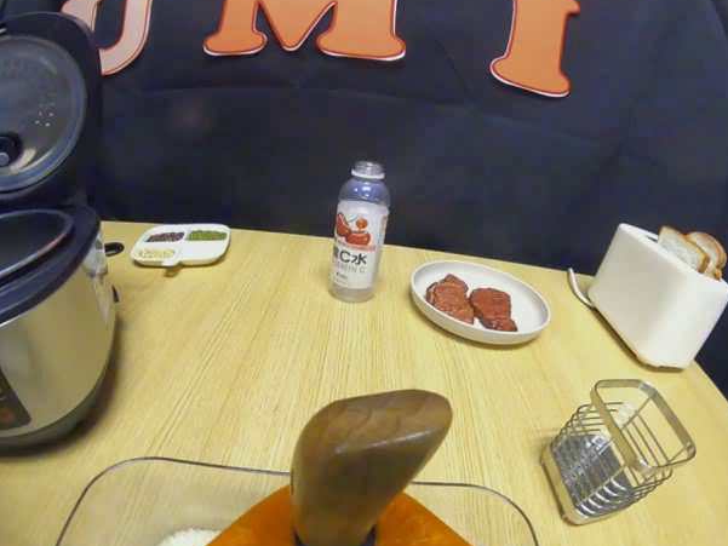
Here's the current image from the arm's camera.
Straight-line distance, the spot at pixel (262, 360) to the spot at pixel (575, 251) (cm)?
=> Estimated: 70.5 cm.
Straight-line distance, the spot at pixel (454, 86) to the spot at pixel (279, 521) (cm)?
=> Estimated: 72.4 cm.
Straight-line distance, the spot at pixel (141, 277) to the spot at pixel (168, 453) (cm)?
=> Estimated: 35.7 cm.
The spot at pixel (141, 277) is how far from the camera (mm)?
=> Roughly 515 mm.
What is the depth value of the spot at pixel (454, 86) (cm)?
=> That's 61.2 cm.
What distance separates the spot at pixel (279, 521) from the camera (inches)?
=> 3.7 in, roughly.
